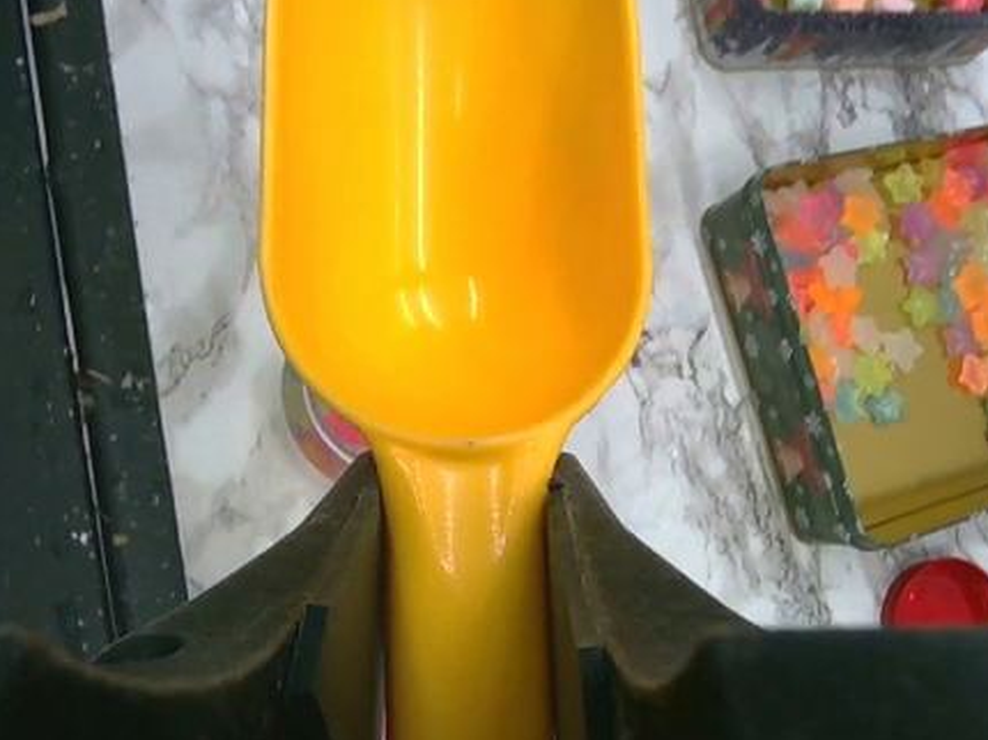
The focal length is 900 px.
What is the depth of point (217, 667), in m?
0.067
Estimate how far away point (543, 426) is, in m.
0.122
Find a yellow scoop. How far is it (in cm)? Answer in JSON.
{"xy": [456, 205], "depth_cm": 15.7}
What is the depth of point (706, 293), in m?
0.432
